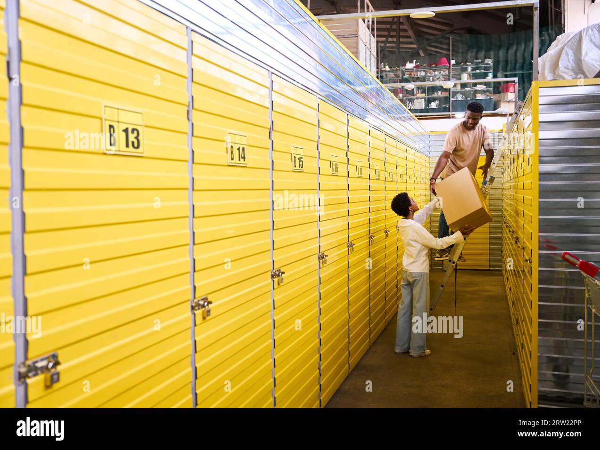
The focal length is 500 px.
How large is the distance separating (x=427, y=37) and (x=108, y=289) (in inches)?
1026

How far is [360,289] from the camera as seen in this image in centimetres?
565

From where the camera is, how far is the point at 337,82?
187 inches

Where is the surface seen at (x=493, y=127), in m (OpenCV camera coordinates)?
(4.72, -2.37, 12.26)

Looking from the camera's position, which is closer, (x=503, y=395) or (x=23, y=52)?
(x=23, y=52)

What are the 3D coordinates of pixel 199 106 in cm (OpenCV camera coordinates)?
(-47, -56, 237)

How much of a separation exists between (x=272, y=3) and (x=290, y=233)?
60.1 inches

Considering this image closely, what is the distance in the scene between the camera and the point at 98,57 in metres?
1.74

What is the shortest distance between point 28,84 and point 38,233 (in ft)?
1.43

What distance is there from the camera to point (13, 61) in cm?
142

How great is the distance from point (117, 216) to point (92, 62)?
0.53 meters

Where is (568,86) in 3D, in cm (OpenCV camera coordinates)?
(193, -100, 361)

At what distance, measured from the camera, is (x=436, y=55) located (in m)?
23.0

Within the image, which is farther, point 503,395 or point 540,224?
point 503,395

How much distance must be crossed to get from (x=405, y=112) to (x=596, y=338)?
19.2 ft

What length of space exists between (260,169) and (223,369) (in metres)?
1.19

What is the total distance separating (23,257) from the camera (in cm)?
146

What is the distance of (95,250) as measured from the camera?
171 cm

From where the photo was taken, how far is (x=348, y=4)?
66.4 feet

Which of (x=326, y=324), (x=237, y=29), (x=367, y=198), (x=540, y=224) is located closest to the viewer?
(x=237, y=29)

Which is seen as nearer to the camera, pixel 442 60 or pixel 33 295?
pixel 33 295

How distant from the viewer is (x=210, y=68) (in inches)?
97.2
